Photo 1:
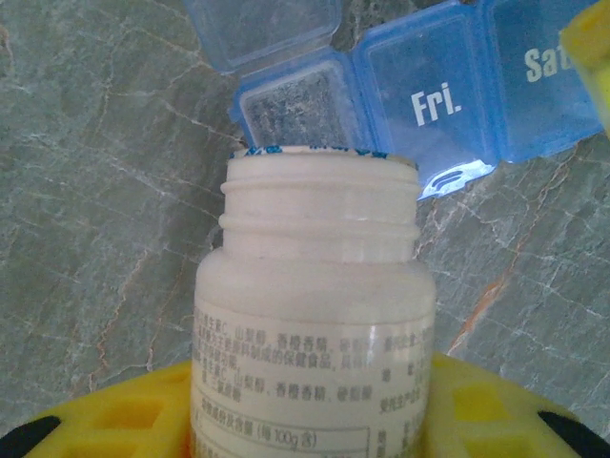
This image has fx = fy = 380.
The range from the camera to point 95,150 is 10.0 centimetres.
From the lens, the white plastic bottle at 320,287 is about 5.6 centimetres away.
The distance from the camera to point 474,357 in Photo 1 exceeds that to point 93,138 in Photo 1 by 3.6 centimetres.
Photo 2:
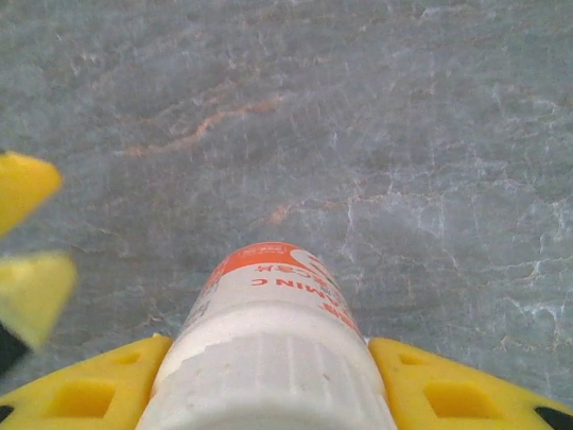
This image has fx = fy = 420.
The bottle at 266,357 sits 6.5 centimetres from the camera.
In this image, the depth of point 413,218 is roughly 32.6 centimetres.
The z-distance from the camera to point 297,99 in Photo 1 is 8.6 centimetres.
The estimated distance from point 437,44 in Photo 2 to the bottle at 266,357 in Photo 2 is 34.1 centimetres.
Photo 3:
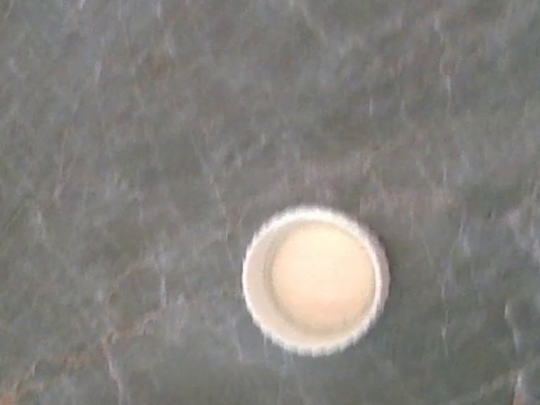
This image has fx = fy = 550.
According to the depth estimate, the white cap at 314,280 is 16.8 centimetres from the camera.
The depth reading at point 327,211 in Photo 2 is 34.5 centimetres.
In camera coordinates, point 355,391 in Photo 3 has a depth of 16.5 centimetres.
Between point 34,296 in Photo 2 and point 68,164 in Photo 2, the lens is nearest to point 34,296 in Photo 2.
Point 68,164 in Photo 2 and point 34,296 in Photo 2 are 29.4 centimetres apart.
